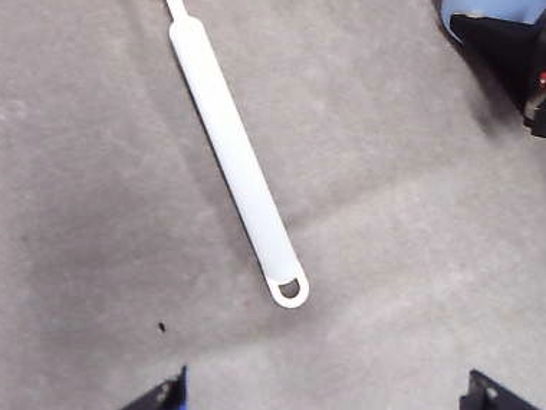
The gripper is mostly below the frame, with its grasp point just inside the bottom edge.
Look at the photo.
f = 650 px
Seen from the camera, the handle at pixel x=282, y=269 lies at a depth of 334 mm.
Measured left/right from the fingertips, the handle sits 23 mm left.
